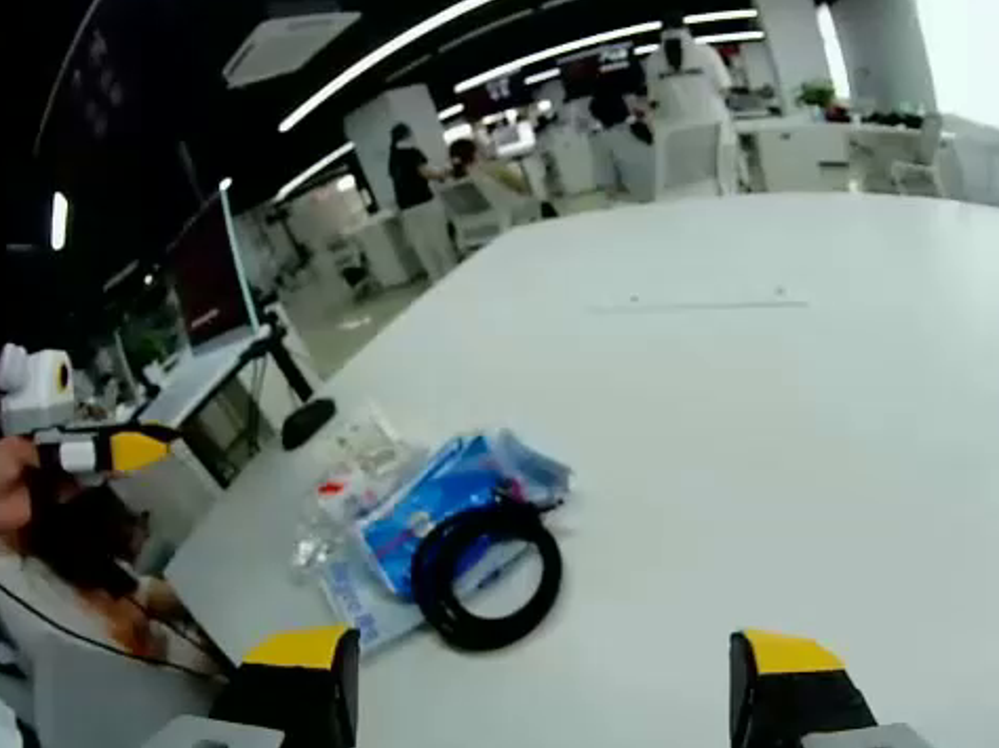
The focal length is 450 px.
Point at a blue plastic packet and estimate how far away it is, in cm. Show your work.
Position in the image: (477, 466)
Opposite edges: (369, 559), (533, 451)
Size in pixels = √((533 - 369)² + (559 - 451)²) = 196 px
Physical size ≈ 15.4 cm
Distance from the camera = focal length × physical size / size in pixels = 450 × 15.4 / 196 = 35.4 cm
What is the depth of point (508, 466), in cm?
34.9
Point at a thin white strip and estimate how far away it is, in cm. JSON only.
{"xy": [346, 148], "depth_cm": 425.8}
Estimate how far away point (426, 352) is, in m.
0.666
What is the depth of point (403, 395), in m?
0.579
